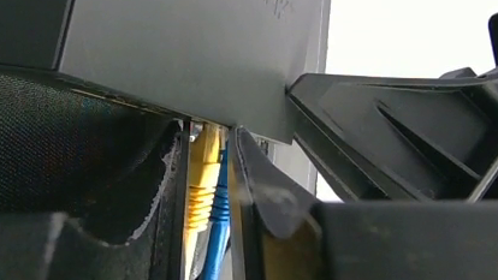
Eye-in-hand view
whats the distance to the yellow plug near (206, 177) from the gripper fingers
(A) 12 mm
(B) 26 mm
(A)
